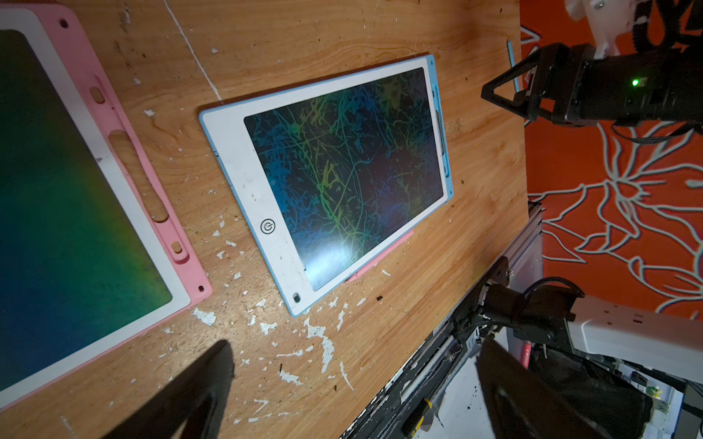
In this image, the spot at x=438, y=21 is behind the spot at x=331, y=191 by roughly 7.0 centimeters.
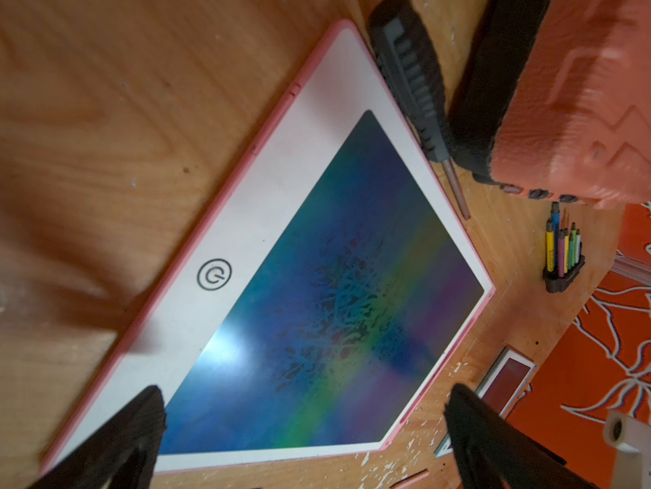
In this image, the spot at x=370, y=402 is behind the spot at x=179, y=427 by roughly 10.9 centimeters.
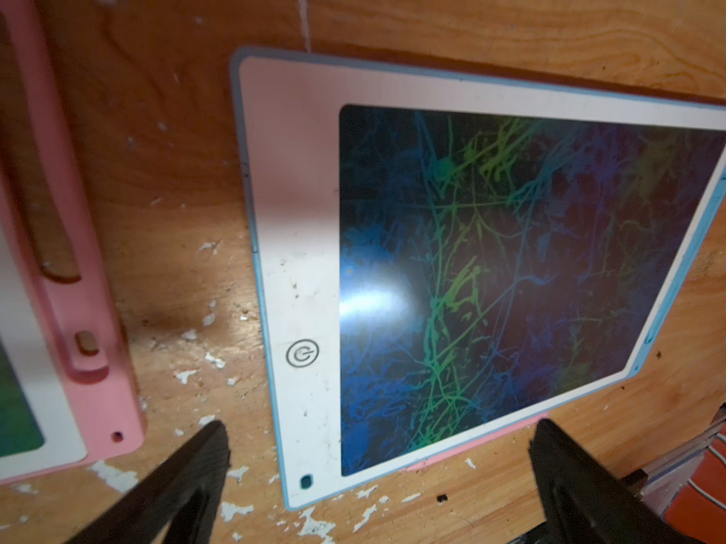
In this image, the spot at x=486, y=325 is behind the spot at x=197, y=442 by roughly 7.1 centimeters.
